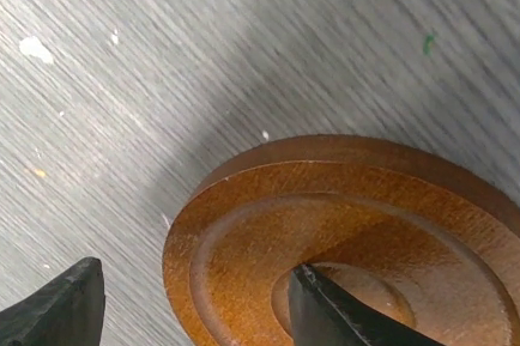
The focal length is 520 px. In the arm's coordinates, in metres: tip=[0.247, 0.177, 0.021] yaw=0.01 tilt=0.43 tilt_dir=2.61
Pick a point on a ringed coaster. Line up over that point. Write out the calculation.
Ringed coaster: at (355, 205)
Where the gripper would land: (200, 264)
Gap right in the image ≈ 0.039 m
Gap up in the image ≈ 0.033 m
Image right, in the arm's axes = (cos(yaw), sin(yaw)) = (cos(0.01), sin(0.01)) = (1.000, 0.010)
Image up, in the arm's axes = (-sin(yaw), cos(yaw)) = (-0.010, 1.000)
Move = gap right * image right + gap up * image up = 0.039 * (1.000, 0.010) + 0.033 * (-0.010, 1.000) = (0.039, 0.033) m
Goal = tip + move = (0.247, 0.177) + (0.039, 0.033) = (0.286, 0.210) m
Distance to move = sqrt(0.039^2 + 0.033^2) = 0.051 m
Lined up to begin with (within 0.02 m)? 0.051 >= 0.02, so no
